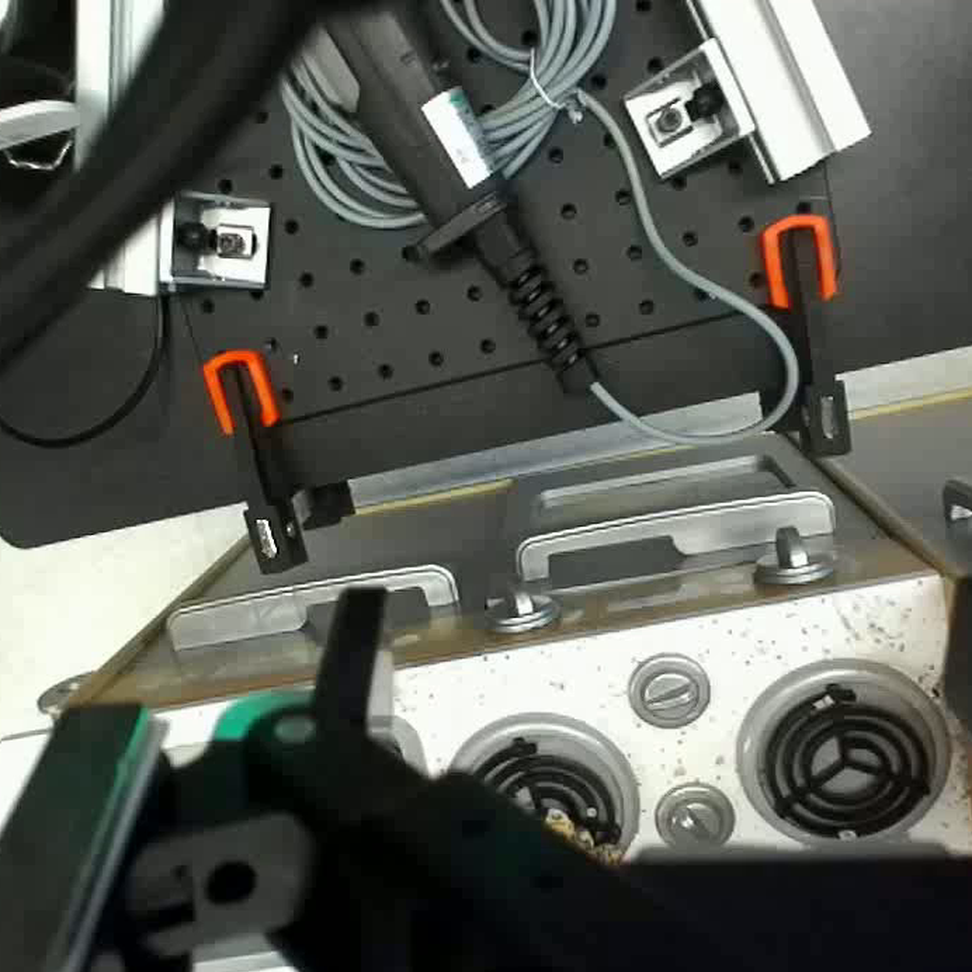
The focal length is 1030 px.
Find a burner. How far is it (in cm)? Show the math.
Pixel: (842, 739)
Edge pixels: (739, 757), (949, 745)
Size in pixels = sqrt((949 - 739)^2 + (757 - 745)^2) = 210 px
Actual size ≈ 13.3 cm
Depth = focal length * actual size / size in pixels = 1030 * 13.3 / 210 = 65.2 cm
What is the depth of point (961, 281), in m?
0.493
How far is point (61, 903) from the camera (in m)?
0.086
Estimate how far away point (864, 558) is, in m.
0.708
